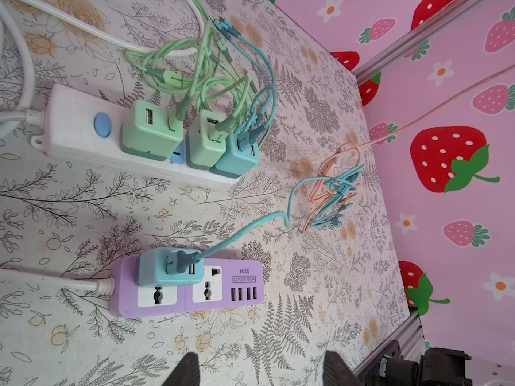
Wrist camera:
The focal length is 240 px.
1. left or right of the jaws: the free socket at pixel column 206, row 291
Relative to the gripper, the free socket at pixel column 206, row 291 is on the left.
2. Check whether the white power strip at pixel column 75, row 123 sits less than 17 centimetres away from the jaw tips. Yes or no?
no
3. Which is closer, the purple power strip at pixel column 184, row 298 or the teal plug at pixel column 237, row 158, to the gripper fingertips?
The hand is nearer to either the purple power strip at pixel column 184, row 298 or the teal plug at pixel column 237, row 158, and that one is the purple power strip.
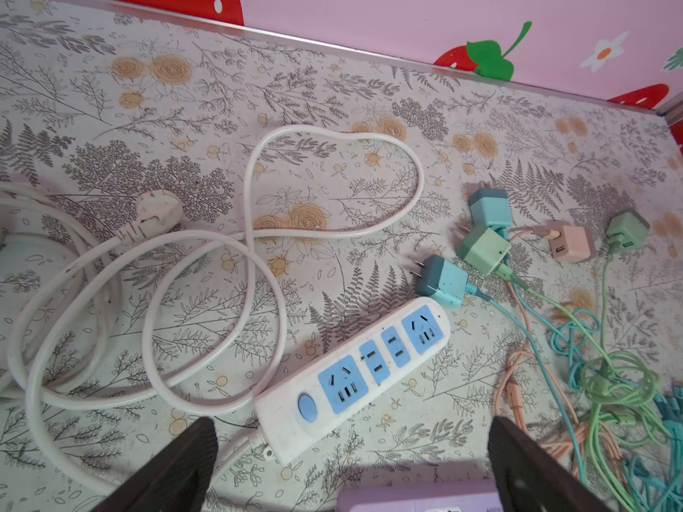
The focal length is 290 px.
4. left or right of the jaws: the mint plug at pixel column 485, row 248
Relative to the gripper, the mint plug at pixel column 485, row 248 is on the right.
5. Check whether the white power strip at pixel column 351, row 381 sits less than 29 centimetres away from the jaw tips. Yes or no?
yes
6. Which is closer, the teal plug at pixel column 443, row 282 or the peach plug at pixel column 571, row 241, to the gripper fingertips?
The hand is nearer to either the teal plug at pixel column 443, row 282 or the peach plug at pixel column 571, row 241, and that one is the teal plug.
